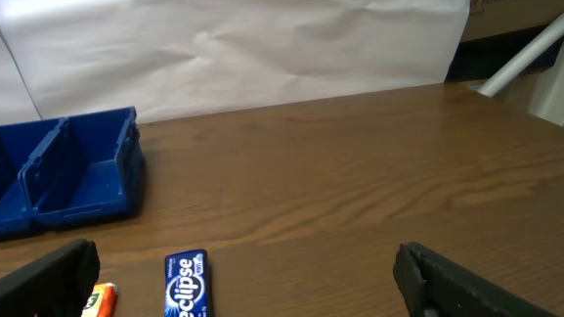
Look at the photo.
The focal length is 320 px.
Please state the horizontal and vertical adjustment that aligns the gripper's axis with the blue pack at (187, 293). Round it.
left 5cm, down 16cm
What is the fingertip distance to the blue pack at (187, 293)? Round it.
19cm
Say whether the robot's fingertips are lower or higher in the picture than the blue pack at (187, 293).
higher
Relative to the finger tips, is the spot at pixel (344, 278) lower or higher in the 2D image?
lower
